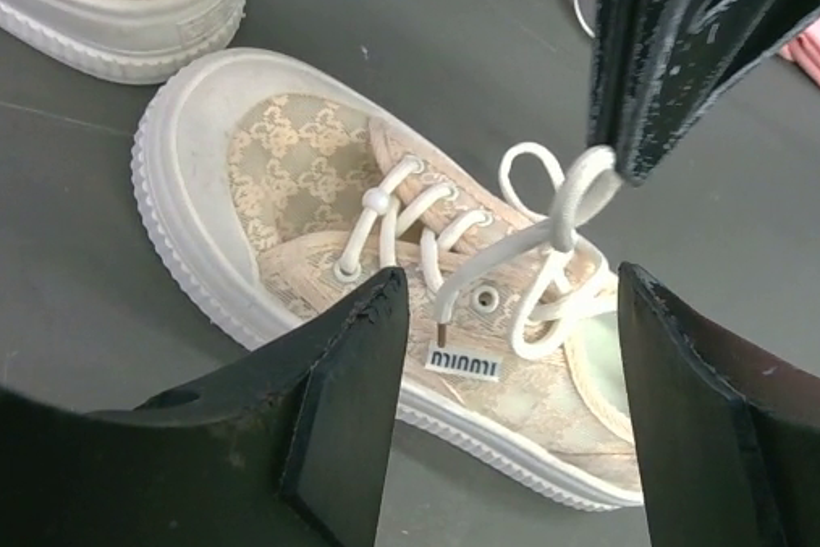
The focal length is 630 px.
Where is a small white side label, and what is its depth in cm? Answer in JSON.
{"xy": [460, 361], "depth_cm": 21.0}
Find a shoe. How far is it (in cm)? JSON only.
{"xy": [283, 186], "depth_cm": 22.1}
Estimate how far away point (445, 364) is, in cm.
21.1
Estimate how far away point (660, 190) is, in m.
0.351
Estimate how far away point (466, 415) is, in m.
0.219
